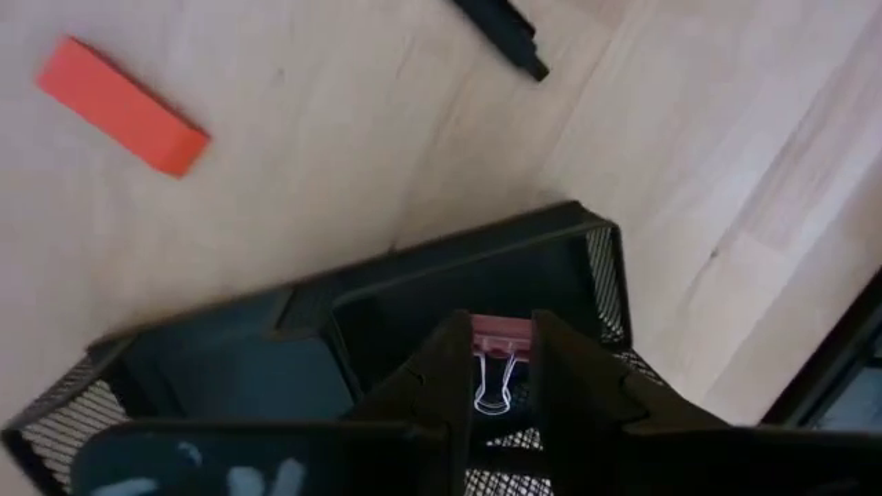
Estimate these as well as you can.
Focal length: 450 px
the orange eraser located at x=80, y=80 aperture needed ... 1.9 cm.
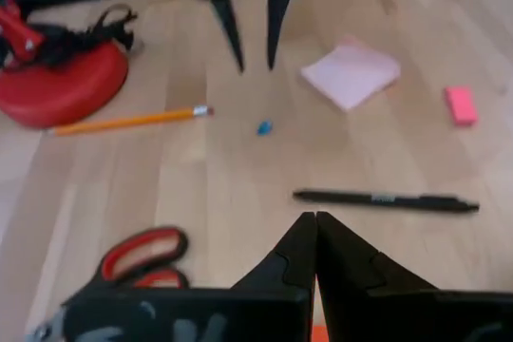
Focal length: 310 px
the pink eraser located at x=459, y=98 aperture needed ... 2.2 cm.
